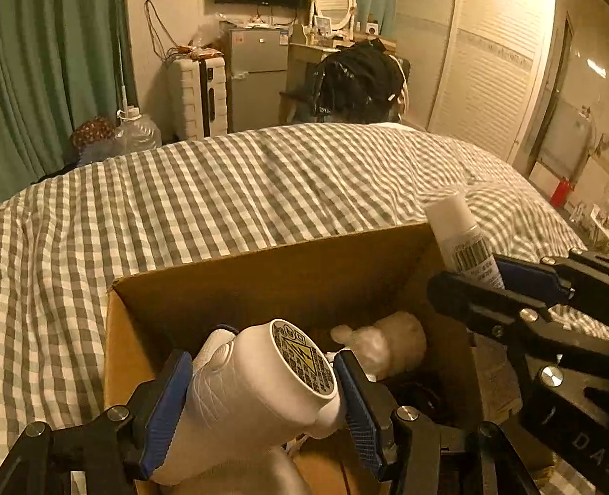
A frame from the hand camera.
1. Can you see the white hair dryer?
yep
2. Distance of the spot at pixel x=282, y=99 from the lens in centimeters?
approx. 151.9 centimeters
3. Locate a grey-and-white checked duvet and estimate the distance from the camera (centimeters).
x=128, y=216, 27.2 centimeters
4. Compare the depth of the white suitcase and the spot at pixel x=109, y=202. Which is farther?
the white suitcase
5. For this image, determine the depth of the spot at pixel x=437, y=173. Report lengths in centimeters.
approx. 48.5 centimeters
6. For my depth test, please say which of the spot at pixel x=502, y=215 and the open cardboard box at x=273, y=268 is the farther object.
the spot at pixel x=502, y=215
